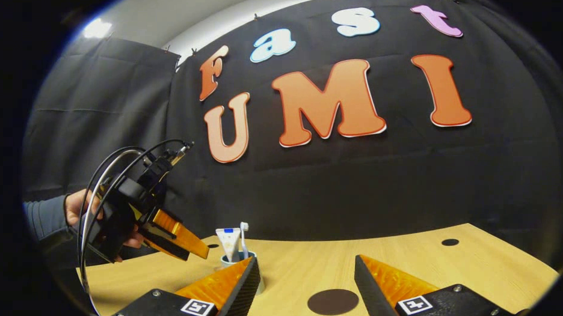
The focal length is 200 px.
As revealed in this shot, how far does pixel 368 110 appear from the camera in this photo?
0.547m

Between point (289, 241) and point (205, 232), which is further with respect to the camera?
point (205, 232)

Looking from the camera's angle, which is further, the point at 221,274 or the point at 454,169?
the point at 454,169

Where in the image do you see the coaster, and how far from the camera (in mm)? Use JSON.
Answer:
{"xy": [332, 301], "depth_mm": 236}

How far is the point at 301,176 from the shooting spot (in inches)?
26.74

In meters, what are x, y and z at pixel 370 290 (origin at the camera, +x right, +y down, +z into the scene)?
(0.054, 0.094, 0.084)

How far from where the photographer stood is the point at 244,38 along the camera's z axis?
845 mm

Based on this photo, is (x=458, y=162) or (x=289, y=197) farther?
(x=289, y=197)

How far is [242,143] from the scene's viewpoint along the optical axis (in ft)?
2.678

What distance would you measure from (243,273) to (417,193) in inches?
22.42

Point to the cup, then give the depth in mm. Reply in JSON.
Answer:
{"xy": [238, 255], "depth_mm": 361}

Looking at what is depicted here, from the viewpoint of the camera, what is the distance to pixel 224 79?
0.892m

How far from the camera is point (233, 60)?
86.9 cm

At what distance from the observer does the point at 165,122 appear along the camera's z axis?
40.82 inches

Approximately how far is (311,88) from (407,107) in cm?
33.2

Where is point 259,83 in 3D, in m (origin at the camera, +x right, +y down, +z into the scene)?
(-0.100, -0.364, 0.768)

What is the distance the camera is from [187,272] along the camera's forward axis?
0.404 m

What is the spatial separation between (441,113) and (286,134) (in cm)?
54.6

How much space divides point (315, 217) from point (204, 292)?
61.0cm
